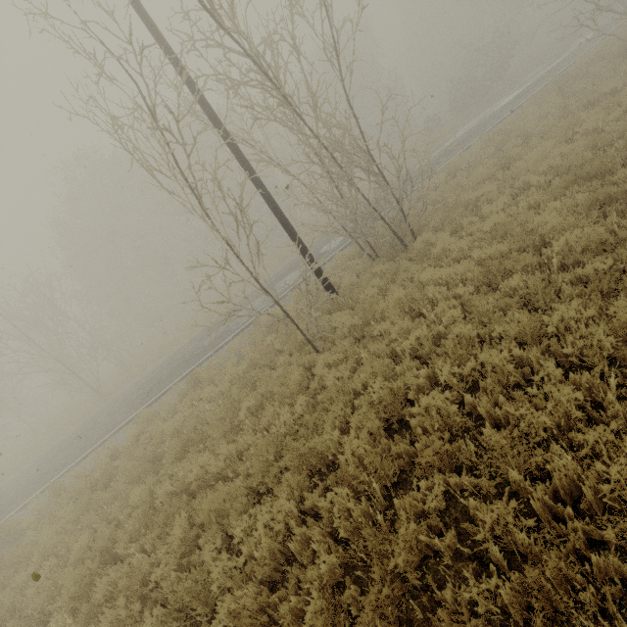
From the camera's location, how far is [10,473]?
2052 cm

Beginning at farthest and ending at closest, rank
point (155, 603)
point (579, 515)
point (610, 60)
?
1. point (610, 60)
2. point (155, 603)
3. point (579, 515)

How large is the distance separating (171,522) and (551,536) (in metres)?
6.18

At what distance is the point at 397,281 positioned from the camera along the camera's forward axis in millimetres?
8875

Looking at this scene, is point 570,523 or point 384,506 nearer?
point 570,523

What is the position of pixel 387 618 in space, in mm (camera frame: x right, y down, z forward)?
(762, 3145, 3230)

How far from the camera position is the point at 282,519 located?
4.58 meters

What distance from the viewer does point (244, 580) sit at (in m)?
4.36

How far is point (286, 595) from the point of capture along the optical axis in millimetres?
3820

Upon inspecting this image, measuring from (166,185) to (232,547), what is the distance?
32.7 m

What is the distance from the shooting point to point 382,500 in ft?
13.8

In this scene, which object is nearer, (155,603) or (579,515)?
(579,515)

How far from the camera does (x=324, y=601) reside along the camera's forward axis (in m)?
3.32

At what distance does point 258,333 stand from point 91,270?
31.2 m

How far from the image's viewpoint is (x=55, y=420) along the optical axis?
26344mm

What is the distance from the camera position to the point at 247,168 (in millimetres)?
8664

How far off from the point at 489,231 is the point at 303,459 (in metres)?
7.15

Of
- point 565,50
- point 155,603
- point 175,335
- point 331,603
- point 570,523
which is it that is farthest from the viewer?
point 565,50

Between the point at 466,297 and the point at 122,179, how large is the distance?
111ft

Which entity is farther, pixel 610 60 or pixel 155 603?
pixel 610 60

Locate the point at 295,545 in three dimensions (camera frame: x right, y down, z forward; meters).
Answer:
(-0.24, 3.12, 4.22)
